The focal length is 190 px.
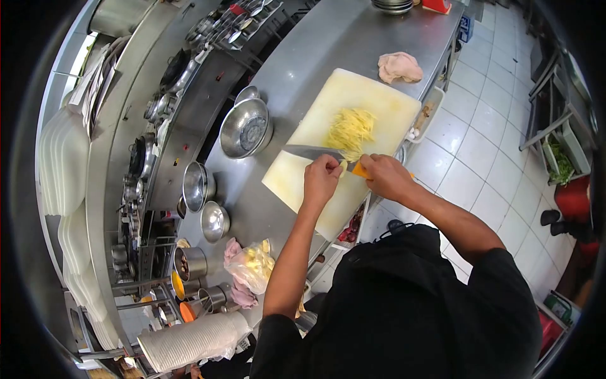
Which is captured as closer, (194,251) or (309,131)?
(309,131)

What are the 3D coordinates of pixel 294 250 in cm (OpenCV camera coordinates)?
(-2.9, 11.3, 37.1)

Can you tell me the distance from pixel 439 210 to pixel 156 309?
6.097ft

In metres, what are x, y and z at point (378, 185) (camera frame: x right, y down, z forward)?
(0.140, -0.015, 0.371)

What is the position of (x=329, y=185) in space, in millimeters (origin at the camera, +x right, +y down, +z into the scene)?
(44, -16, 408)

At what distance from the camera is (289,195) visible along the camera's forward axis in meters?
0.58

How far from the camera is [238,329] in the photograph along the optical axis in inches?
23.46

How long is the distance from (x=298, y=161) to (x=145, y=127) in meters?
2.68

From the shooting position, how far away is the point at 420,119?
1016 millimetres

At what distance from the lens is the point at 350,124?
0.49 m

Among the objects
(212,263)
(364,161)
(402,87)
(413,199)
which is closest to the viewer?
(413,199)

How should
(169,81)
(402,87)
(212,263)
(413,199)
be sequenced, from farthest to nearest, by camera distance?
(169,81) → (212,263) → (402,87) → (413,199)

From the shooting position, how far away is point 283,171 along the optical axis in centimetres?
59.1

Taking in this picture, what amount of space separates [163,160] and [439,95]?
2.30 metres

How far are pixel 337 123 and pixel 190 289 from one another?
1.16 meters

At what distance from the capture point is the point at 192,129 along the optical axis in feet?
4.96

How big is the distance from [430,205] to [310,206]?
23.8 centimetres

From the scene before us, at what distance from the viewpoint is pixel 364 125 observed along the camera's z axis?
1.589 feet

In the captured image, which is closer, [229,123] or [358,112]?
[358,112]

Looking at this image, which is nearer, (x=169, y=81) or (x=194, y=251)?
(x=194, y=251)

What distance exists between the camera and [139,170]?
1.43 metres

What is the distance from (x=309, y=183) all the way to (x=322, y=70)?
1.587 ft

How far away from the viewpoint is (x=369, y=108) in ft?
1.59
